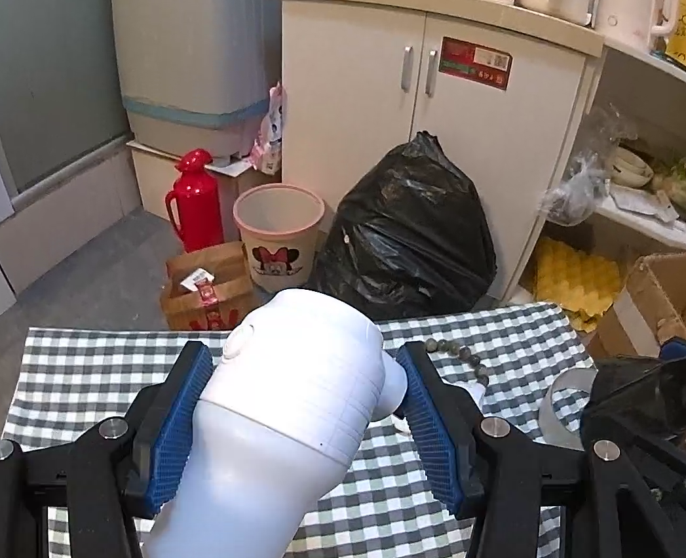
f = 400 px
The camera's distance to the point at 130,382 comes out to 0.314 meters.
The 3D distance between the point at 448,118 and the point at 130,382 comes to 0.782 meters.
The point at 194,153 sits 0.936 meters from the camera.
The camera sees the point at 564,344 at a depth of 0.381 meters.
The camera's distance to the point at 155,374 comes out to 0.324 meters.
The distance from the camera to the point at 103,239 is 1.224 meters.
Looking through the camera, the point at 40,298 is about 1.000 meters away.
